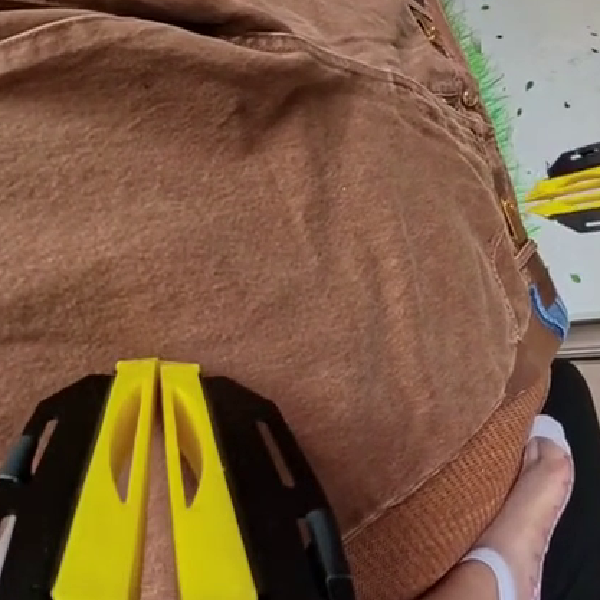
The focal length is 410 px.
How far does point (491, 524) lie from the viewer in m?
0.649

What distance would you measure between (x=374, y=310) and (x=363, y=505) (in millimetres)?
223

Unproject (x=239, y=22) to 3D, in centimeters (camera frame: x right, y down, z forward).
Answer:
(-3.9, -28.5, 37.0)

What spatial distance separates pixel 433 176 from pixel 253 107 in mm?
326

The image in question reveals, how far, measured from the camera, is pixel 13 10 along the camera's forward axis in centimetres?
23.4

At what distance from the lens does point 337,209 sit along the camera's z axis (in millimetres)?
483

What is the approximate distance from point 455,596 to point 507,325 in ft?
1.430

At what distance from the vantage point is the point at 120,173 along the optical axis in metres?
0.327

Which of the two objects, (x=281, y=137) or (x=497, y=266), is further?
(x=497, y=266)

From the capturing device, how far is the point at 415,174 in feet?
1.934

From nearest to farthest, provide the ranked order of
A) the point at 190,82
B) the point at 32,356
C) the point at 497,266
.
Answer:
1. the point at 32,356
2. the point at 190,82
3. the point at 497,266

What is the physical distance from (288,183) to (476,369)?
1.273 feet

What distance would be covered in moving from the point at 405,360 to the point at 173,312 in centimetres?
29.8

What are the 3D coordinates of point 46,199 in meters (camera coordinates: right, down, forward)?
(-0.195, -0.089, 0.279)

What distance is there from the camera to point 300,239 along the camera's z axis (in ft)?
1.442

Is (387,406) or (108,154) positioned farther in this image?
(387,406)

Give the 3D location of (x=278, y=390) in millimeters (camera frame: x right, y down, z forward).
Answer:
(-19, 84, 381)

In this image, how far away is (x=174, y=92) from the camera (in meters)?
0.351

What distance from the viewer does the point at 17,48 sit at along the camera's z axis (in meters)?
0.247

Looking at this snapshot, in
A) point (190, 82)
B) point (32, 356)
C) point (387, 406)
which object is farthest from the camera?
point (387, 406)

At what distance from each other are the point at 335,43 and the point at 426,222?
0.285 meters

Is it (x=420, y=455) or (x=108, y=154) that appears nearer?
(x=108, y=154)

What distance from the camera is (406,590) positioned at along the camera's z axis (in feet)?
1.612
